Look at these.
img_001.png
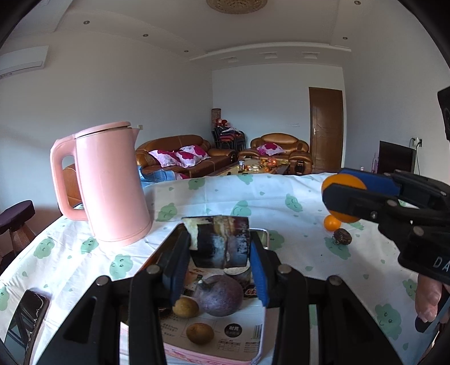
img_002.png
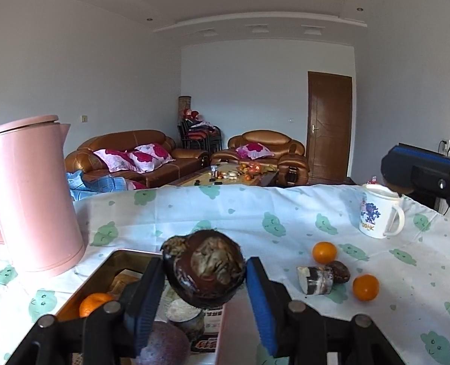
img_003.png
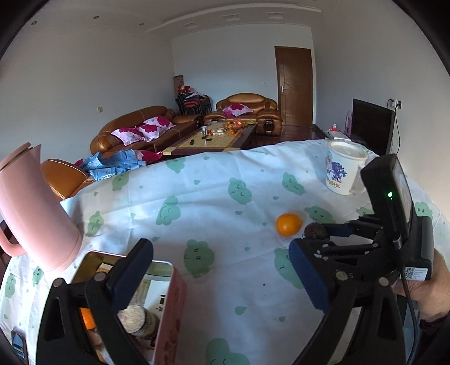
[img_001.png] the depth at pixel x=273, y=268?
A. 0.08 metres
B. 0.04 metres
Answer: A. 0.08 metres
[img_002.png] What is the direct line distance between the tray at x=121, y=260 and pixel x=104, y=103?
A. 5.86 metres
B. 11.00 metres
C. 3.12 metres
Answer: C. 3.12 metres
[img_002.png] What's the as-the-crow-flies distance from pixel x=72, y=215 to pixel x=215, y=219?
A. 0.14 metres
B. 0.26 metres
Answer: B. 0.26 metres
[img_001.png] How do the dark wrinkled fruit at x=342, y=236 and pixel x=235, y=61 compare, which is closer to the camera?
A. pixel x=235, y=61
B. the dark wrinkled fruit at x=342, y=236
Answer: B. the dark wrinkled fruit at x=342, y=236
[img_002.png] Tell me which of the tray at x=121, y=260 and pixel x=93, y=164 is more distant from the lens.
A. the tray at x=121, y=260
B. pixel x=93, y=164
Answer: B. pixel x=93, y=164
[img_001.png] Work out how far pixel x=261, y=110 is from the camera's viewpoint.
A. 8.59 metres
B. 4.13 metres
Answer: B. 4.13 metres
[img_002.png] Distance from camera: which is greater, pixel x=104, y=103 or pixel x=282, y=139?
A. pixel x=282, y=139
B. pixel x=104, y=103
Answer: A. pixel x=282, y=139
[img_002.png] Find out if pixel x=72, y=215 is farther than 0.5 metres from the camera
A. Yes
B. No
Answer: B. No
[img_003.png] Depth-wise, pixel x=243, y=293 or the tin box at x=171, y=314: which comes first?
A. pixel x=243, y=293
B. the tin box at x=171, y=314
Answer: B. the tin box at x=171, y=314
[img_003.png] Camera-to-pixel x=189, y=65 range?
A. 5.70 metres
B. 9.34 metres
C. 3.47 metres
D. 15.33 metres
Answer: C. 3.47 metres
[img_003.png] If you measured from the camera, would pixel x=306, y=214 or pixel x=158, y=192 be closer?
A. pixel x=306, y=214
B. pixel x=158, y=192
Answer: A. pixel x=306, y=214
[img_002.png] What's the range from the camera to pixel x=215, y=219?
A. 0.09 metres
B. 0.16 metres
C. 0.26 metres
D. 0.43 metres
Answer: D. 0.43 metres
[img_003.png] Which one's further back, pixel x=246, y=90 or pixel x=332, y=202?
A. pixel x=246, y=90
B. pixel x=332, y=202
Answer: A. pixel x=246, y=90
